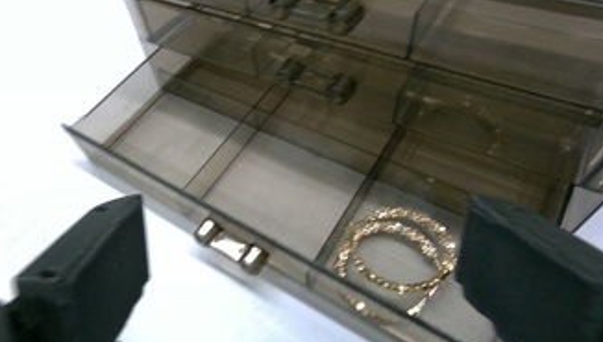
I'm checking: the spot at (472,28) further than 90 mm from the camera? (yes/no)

yes

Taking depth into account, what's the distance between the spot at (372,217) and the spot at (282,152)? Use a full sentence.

The distance separating the spot at (372,217) and the spot at (282,152) is roughly 61 mm.

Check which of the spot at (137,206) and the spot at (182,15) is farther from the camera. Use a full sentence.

In this photo, of the spot at (137,206) and the spot at (182,15), the more distant one is the spot at (182,15).

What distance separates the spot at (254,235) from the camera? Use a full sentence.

The distance between the camera and the spot at (254,235) comes out to 159 mm.

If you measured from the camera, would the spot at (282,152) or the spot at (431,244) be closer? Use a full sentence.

Between the spot at (282,152) and the spot at (431,244), the one closer to the camera is the spot at (431,244).

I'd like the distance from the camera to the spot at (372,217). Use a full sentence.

The camera is separated from the spot at (372,217) by 194 mm.

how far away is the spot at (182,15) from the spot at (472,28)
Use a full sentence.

The direct distance between the spot at (472,28) and the spot at (182,15) works out to 133 mm.

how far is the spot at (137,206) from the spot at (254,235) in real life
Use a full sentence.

The spot at (137,206) lies at a distance from the spot at (254,235) of about 80 mm.

